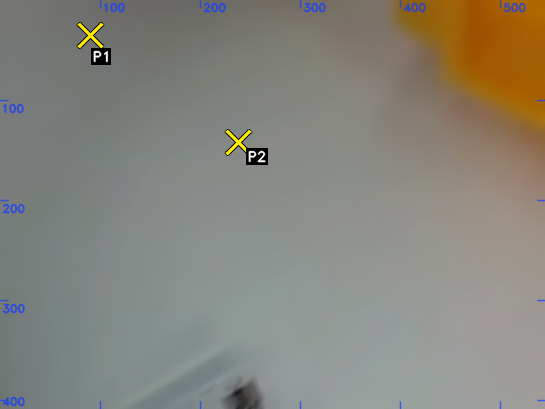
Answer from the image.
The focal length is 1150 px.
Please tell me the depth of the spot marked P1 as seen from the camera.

I'd estimate 26.7cm.

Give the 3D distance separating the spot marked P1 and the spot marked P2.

About 4.4cm, straight-line.

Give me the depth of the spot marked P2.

About 25.5cm.

